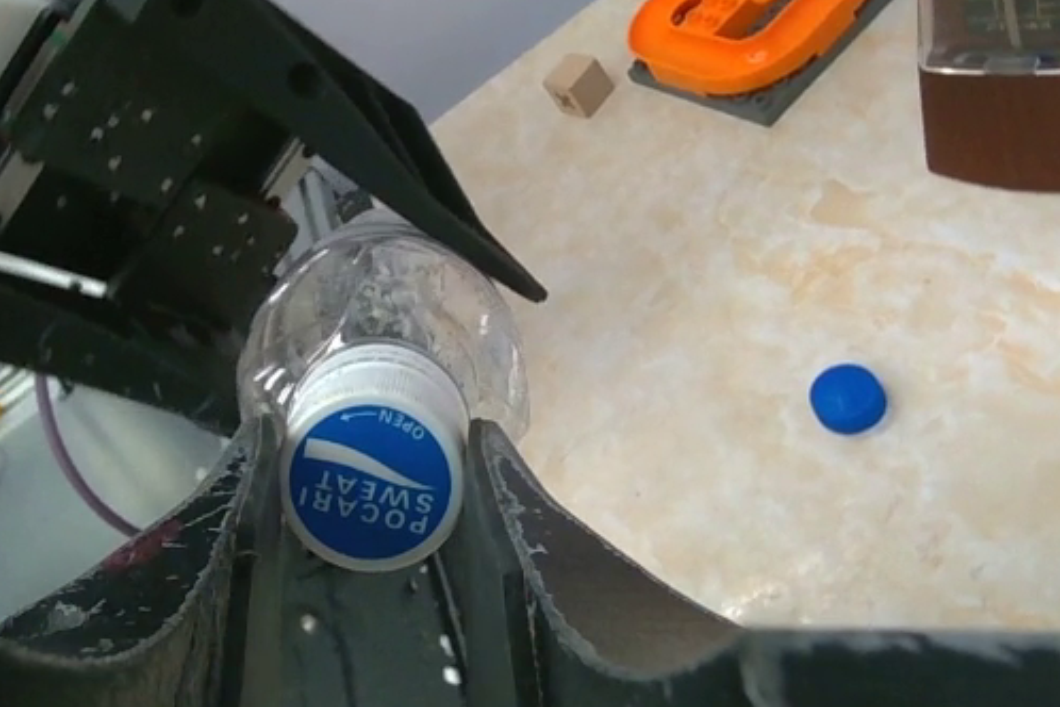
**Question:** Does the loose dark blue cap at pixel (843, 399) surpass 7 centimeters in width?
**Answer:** nope

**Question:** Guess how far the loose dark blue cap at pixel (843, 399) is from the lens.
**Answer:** around 40.1 centimeters

